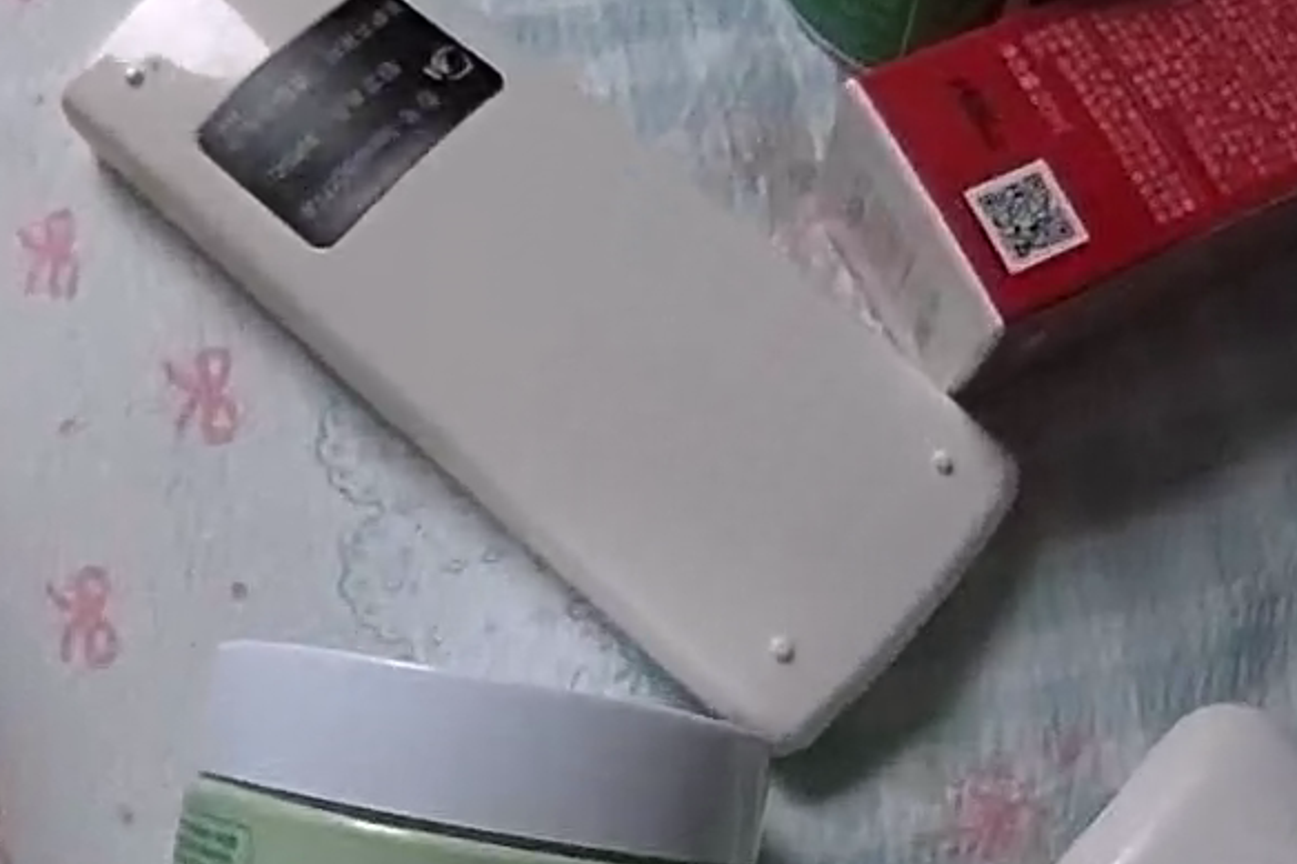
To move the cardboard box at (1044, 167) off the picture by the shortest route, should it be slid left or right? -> Right
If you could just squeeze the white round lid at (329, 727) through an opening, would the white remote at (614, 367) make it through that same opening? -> No
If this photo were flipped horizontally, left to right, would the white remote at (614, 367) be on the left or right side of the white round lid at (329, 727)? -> Left
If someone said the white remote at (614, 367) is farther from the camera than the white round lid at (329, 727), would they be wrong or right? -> Right
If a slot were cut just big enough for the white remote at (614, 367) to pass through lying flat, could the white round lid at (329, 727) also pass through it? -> Yes
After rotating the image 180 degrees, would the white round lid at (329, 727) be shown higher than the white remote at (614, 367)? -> Yes
